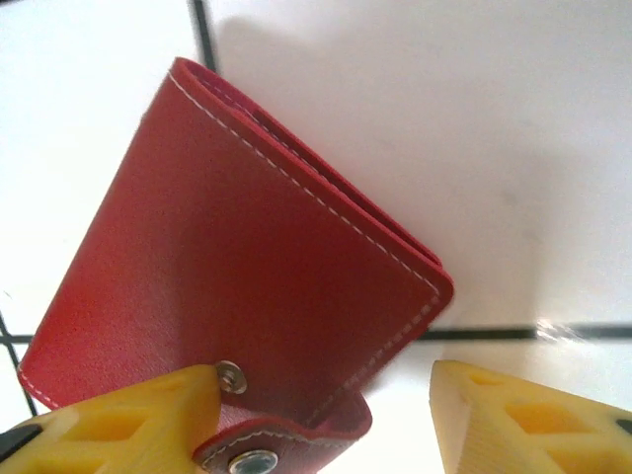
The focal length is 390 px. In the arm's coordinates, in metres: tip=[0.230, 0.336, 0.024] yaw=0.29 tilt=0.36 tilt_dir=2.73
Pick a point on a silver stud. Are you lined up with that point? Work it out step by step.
Silver stud: at (231, 377)
Spot straight below the gripper: (324, 385)
Offset right in the image ≈ -0.021 m
Offset up in the image ≈ 0.002 m
Image right, in the arm's axes = (cos(yaw), sin(yaw)) = (cos(0.29), sin(0.29)) = (0.958, 0.286)
Image up, in the arm's axes = (-sin(yaw), cos(yaw)) = (-0.286, 0.958)
Move = offset right × image right + offset up × image up = -0.021 × (0.958, 0.286) + 0.002 × (-0.286, 0.958) = (-0.021, -0.004) m
Target = tip + move = (0.230, 0.336) + (-0.021, -0.004) = (0.209, 0.332) m
Length of the move = √((-0.021)² + (-0.004)²) = 0.021 m
Lined up (within 0.02 m)? 0.021 ≥ 0.02, so no
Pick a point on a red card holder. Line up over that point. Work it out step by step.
Red card holder: at (231, 249)
Spot straight below the gripper: (324, 385)
Offset right in the image ≈ -0.018 m
Offset up in the image ≈ 0.035 m
Image right, in the arm's axes = (cos(yaw), sin(yaw)) = (cos(0.29), sin(0.29)) = (0.958, 0.286)
Image up, in the arm's axes = (-sin(yaw), cos(yaw)) = (-0.286, 0.958)
Move = offset right × image right + offset up × image up = -0.018 × (0.958, 0.286) + 0.035 × (-0.286, 0.958) = (-0.027, 0.028) m
Target = tip + move = (0.230, 0.336) + (-0.027, 0.028) = (0.203, 0.364) m
Length of the move = √((-0.027)² + 0.028²) = 0.039 m
Lined up to begin with (within 0.02 m)? 0.039 ≥ 0.02, so no
